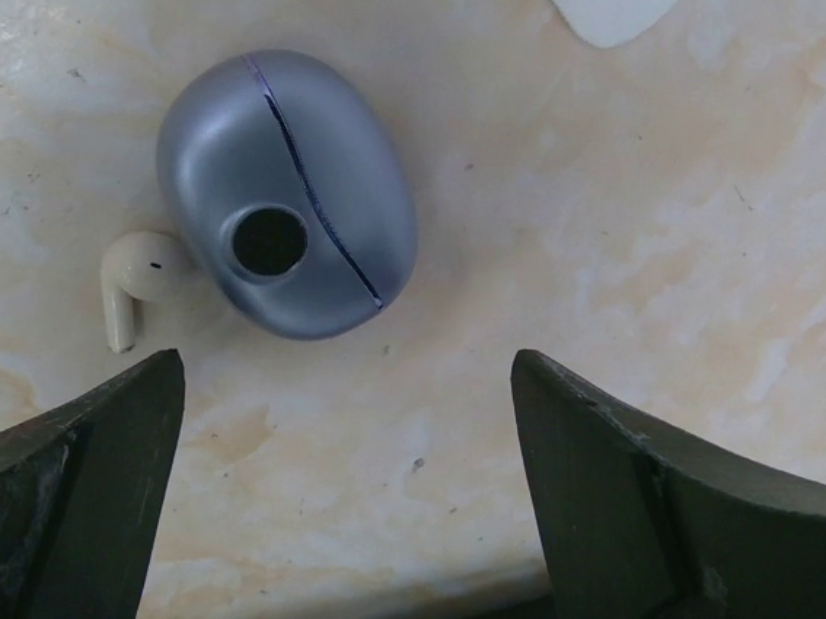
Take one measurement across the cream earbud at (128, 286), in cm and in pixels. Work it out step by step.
Actual span ≈ 2.4 cm
Edge pixels: (105, 316), (169, 236)
Span in pixels = √((169 − 105)² + (316 − 236)²) = 102 px
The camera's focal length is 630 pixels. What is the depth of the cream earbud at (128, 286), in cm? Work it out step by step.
Depth = focal length × actual span / span in pixels = 630 × 2.4 / 102 = 14.8 cm
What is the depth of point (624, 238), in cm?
18.4
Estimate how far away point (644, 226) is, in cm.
18.4
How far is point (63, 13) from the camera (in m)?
0.123
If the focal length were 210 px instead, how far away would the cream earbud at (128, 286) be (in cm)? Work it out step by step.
Depth = focal length × actual span / span in pixels = 210 × 2.4 / 102 = 4.9 cm
